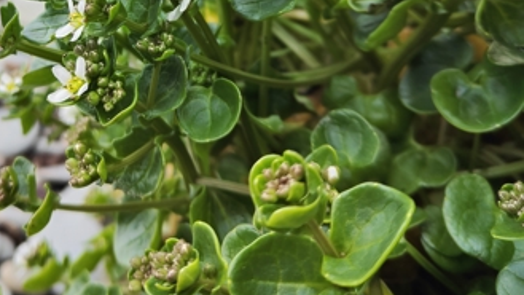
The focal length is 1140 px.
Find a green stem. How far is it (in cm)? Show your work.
Pixel: (128, 206)
Opposite edges: (58, 209), (190, 201)
Size in the image = √((190 − 58)² + (209 − 201)²) = 132 px
True size ≈ 2.7 cm
Distance from the camera = focal length × true size / size in the image = 1140 × 2.7 / 132 = 23.3 cm
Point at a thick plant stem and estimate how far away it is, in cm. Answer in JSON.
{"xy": [434, 18], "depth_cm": 23.5}
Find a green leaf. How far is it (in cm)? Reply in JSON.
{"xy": [284, 286], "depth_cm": 18.5}
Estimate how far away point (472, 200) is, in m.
0.215
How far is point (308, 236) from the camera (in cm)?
18.5
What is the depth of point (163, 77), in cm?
21.3
